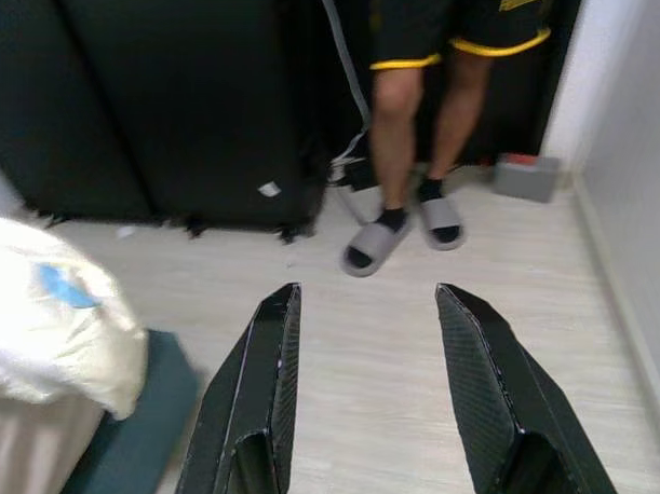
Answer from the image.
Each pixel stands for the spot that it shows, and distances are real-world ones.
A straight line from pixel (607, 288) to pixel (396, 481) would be 643 mm long.
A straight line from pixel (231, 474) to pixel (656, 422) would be 967 mm long.
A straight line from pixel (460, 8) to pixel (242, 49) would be 441 mm long.
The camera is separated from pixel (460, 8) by 855 mm.
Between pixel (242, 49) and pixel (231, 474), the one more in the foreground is pixel (231, 474).
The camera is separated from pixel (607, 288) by 997 mm.
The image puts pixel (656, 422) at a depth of 777 mm.
